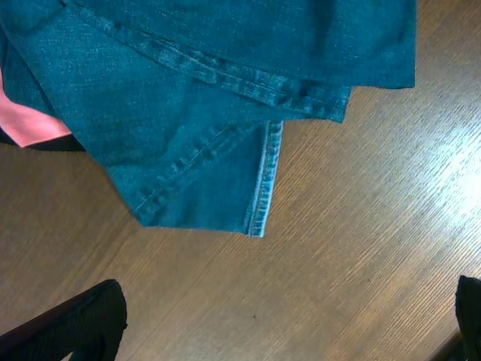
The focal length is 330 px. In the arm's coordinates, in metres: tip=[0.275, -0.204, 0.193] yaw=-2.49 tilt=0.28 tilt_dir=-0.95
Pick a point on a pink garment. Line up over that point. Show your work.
Pink garment: pixel (32, 128)
Going straight down, the gripper lands at: (278, 184)
Offset right in the image ≈ -0.181 m
Offset up in the image ≈ 0.049 m
Image right, in the arm's axes = (cos(yaw), sin(yaw)) = (cos(-2.49), sin(-2.49)) = (-0.795, -0.606)
Image up, in the arm's axes = (-sin(yaw), cos(yaw)) = (0.606, -0.795)
Move = offset right × image right + offset up × image up = -0.181 × (-0.795, -0.606) + 0.049 × (0.606, -0.795) = (0.174, 0.071) m
Target = tip + move = (0.275, -0.204) + (0.174, 0.071) = (0.449, -0.133) m
Length of the move = √(0.174² + 0.071²) = 0.188 m
Lined up before the move (within 0.02 m)? 0.188 ≥ 0.02, so no
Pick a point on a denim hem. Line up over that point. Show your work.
Denim hem: pixel (264, 194)
Going straight down, the gripper lands at: (278, 184)
Offset right in the image ≈ -0.013 m
Offset up in the image ≈ -0.007 m
Image right, in the arm's axes = (cos(yaw), sin(yaw)) = (cos(-2.49), sin(-2.49)) = (-0.795, -0.606)
Image up, in the arm's axes = (-sin(yaw), cos(yaw)) = (0.606, -0.795)
Move = offset right × image right + offset up × image up = -0.013 × (-0.795, -0.606) + (-0.007) × (0.606, -0.795) = (0.006, 0.013) m
Target = tip + move = (0.275, -0.204) + (0.006, 0.013) = (0.281, -0.191) m
Length of the move = √(0.006² + 0.013²) = 0.014 m
Lined up before the move (within 0.02 m)? 0.014 < 0.02, so yes
